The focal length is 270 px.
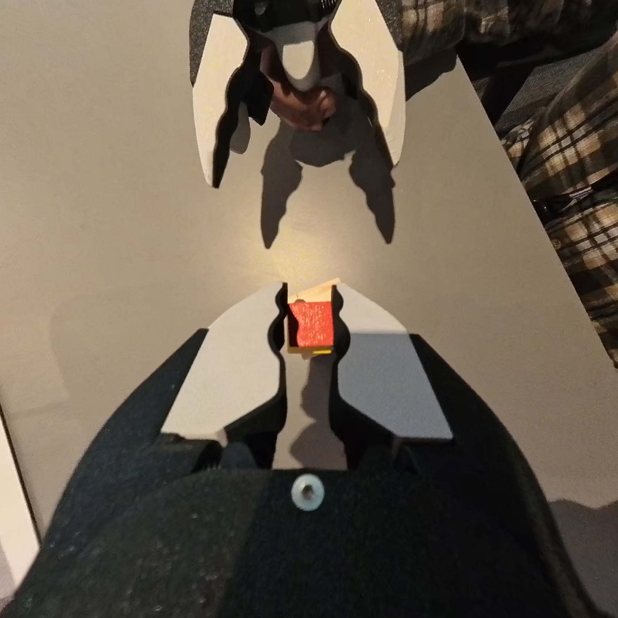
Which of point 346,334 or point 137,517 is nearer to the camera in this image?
point 137,517

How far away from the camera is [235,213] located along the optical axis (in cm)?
27.3

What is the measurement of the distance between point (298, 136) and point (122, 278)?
23.0cm

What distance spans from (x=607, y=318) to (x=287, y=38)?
1.227 feet

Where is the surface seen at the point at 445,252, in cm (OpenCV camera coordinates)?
(13.0, -5.4, 25.6)

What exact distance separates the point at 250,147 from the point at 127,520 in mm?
304

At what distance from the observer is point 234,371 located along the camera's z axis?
78 millimetres

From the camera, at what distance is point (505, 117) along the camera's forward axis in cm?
92.7

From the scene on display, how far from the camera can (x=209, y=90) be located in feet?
0.518

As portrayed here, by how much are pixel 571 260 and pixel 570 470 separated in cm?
20.2

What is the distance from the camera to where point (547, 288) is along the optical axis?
0.813ft

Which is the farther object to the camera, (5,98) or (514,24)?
(5,98)

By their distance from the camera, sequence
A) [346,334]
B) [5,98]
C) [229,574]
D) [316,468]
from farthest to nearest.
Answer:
[5,98] → [316,468] → [346,334] → [229,574]

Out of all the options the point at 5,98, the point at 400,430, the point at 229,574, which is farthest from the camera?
the point at 5,98

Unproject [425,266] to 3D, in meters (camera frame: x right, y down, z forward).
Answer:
(0.112, -0.041, 0.257)

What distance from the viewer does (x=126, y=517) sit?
1.83 inches

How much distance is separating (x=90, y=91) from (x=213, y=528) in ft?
1.390

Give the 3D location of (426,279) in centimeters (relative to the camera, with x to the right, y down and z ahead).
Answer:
(11.2, -2.9, 25.7)

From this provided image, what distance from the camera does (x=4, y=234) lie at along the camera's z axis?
0.291 m

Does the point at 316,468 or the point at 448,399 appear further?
the point at 316,468

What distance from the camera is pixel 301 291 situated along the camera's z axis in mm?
261

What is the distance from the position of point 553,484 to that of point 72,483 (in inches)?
13.63

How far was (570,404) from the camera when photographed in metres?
0.243
